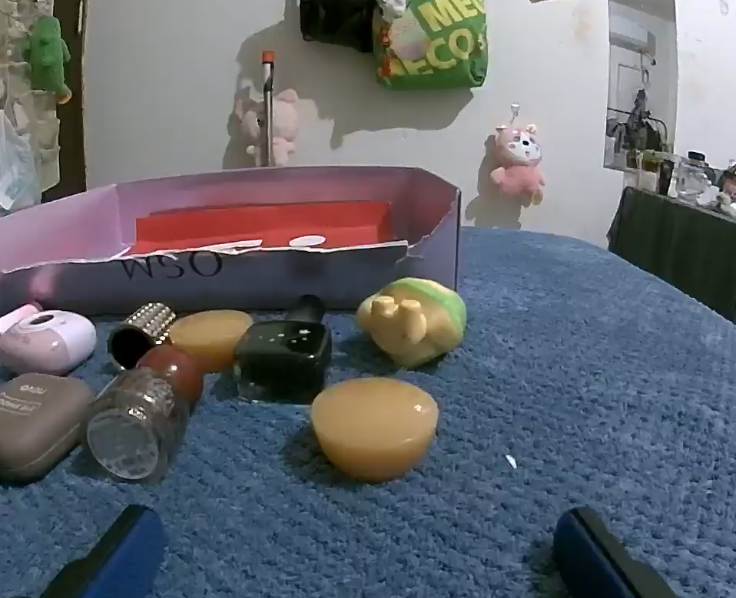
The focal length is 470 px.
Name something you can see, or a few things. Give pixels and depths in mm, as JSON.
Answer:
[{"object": "amber half-dome", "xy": [375, 426], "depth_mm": 127}, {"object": "box", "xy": [235, 276], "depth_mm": 243}, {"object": "black bottle", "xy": [285, 349], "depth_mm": 168}, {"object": "yellow-green toy", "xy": [416, 318], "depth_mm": 181}]

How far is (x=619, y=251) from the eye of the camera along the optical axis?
1447mm

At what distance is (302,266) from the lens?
24.2cm

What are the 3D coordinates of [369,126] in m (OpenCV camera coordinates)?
(0.008, -0.538, 1.391)

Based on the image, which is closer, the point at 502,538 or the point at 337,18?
the point at 502,538

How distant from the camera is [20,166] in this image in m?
0.90

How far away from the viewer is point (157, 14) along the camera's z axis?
1.24 metres

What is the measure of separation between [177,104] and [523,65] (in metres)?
1.09

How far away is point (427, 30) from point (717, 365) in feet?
3.98

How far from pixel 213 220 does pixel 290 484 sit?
367mm

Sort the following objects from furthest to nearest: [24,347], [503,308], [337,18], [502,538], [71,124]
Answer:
[71,124] → [337,18] → [503,308] → [24,347] → [502,538]

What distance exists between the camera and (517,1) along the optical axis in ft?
4.09

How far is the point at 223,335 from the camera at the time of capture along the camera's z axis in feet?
0.62

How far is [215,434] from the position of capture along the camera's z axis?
148mm

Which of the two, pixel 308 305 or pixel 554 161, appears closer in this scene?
pixel 308 305

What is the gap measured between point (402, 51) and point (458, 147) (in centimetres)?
36.5

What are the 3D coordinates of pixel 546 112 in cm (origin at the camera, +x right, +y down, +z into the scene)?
(56.9, -62.2, 136.9)

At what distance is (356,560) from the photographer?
0.324 ft
